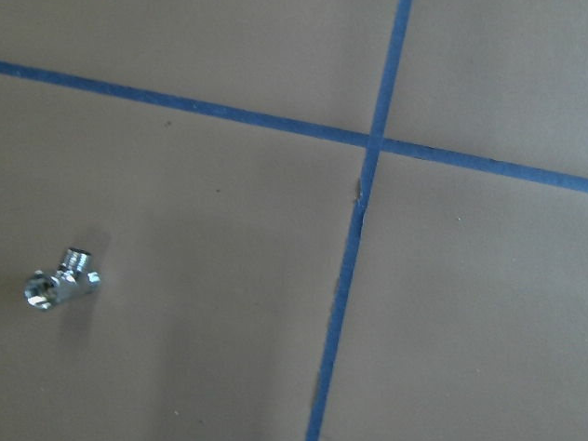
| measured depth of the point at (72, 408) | 34.2 cm |
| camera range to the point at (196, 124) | 33.6 cm |
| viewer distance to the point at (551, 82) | 31.9 cm |
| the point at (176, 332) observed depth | 33.7 cm |
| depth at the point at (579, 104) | 31.8 cm |
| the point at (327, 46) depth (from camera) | 33.0 cm |
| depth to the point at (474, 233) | 32.3 cm |
